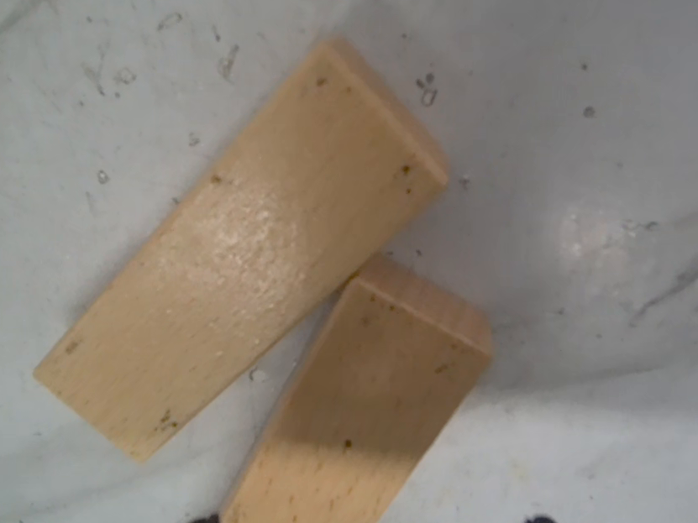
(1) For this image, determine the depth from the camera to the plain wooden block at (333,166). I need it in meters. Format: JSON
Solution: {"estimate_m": 0.090}
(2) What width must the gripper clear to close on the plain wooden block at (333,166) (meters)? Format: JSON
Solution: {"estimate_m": 0.028}
